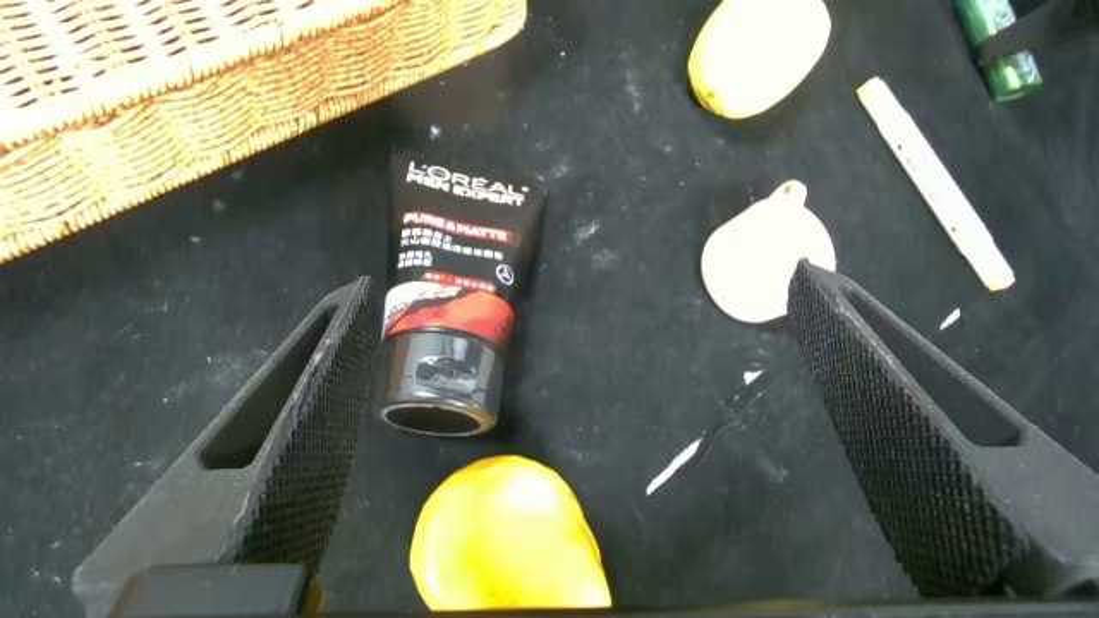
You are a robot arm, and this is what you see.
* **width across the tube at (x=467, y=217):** 5 cm
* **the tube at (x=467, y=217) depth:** 24 cm
